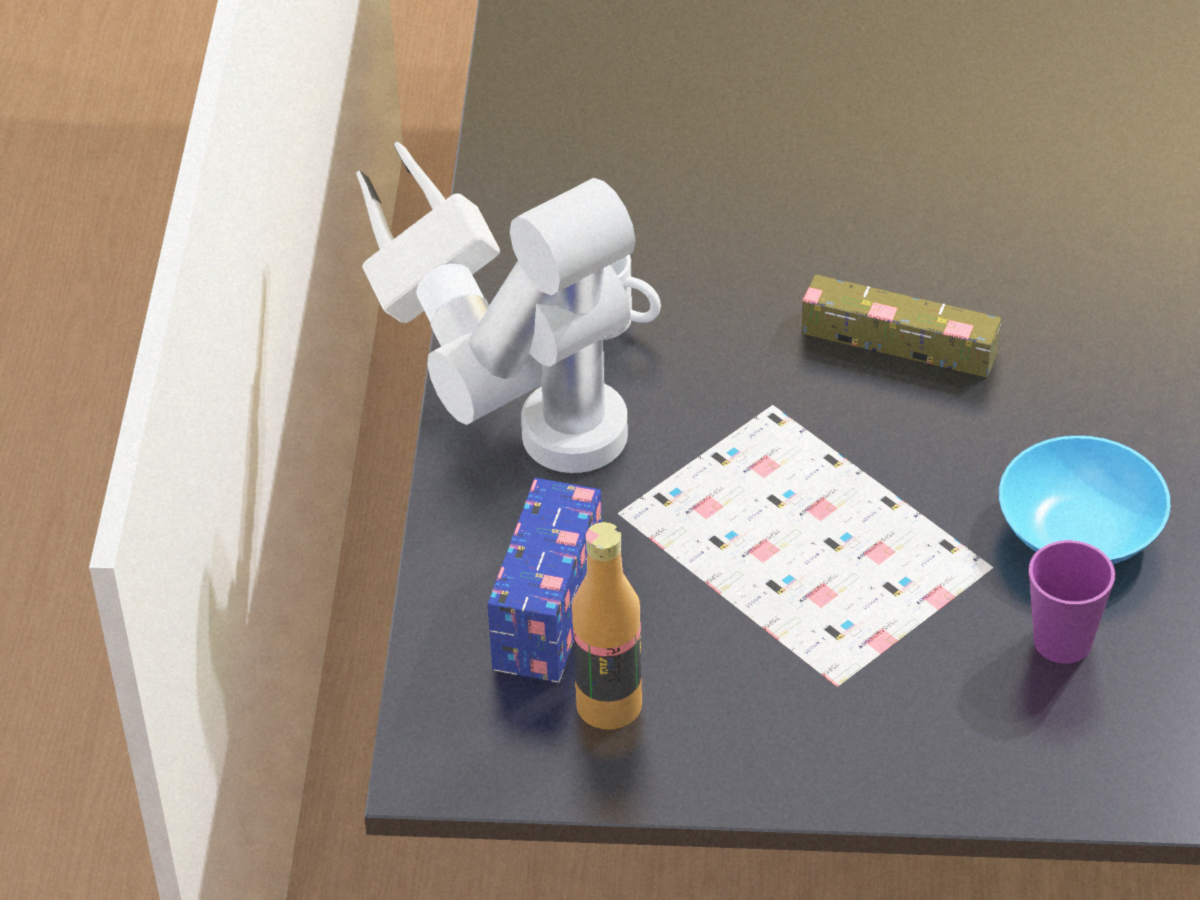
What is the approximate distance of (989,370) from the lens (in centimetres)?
319.8

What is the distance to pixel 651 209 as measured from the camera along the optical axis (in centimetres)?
338.1

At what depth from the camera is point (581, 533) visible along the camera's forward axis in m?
2.940

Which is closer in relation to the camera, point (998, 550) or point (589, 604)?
point (589, 604)

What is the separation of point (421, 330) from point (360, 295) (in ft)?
0.554

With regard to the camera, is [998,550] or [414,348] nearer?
[998,550]

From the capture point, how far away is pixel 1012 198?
3.380m

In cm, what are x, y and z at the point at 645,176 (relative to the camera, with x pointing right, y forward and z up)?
(4.9, 341.7, 29.3)

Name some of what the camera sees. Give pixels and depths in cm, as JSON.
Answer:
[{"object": "bottle", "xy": [606, 636], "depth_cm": 280.7}, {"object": "box", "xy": [901, 325], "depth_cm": 318.8}]

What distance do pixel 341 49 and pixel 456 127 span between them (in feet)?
2.174

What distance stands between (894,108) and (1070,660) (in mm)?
794

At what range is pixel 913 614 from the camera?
117.61 inches

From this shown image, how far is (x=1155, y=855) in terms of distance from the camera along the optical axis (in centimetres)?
281.2

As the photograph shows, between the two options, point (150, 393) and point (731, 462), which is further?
point (731, 462)

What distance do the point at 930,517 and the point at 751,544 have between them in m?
0.176

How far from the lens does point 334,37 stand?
3.743m

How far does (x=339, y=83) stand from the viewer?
3794mm

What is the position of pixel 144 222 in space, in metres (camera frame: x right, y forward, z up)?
(-0.619, 4.336, 0.309)
